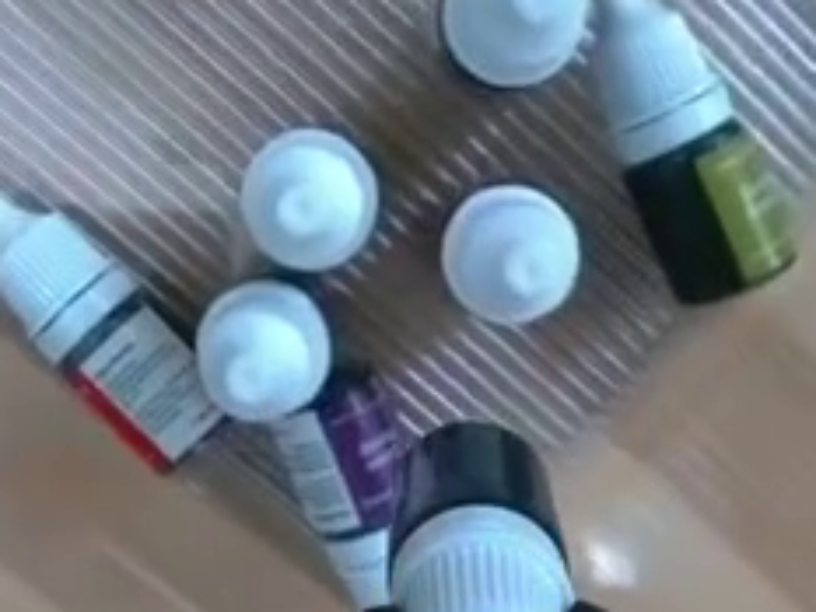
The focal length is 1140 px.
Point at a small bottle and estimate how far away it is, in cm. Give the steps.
Location: (103, 337)
Edges: (47, 359), (132, 281)
Size in the image = sqrt((132 - 47)^2 + (359 - 281)^2) = 115 px
Real size ≈ 1.7 cm
Distance from the camera = focal length * real size / size in the image = 1140 * 1.7 / 115 = 16.9 cm
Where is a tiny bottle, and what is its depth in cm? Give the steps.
Location: (313, 183)
Edges: (308, 131), (308, 271)
Size in the image = 271 - 131 = 140 px
Real size ≈ 1.8 cm
Distance from the camera = focal length * real size / size in the image = 1140 * 1.8 / 140 = 14.7 cm
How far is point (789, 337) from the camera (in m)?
0.186
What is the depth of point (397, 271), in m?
0.182
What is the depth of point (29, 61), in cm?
17.3
